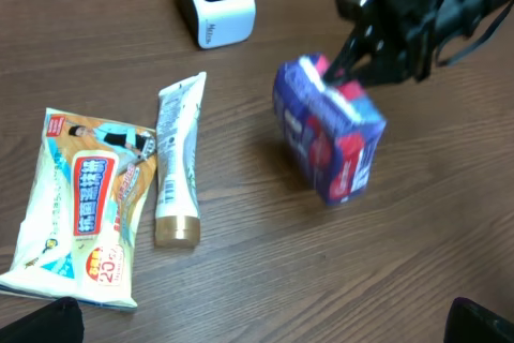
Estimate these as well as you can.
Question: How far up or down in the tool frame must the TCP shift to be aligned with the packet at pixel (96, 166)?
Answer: 61 mm down

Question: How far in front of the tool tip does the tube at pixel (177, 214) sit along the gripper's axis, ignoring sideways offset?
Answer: ~242 mm

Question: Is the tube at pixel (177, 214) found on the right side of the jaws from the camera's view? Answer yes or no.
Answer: no

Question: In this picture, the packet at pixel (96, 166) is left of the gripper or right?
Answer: left

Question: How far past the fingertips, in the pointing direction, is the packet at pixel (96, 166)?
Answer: ~265 mm

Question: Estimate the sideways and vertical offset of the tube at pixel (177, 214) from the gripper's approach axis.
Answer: 83 mm left; 105 mm down

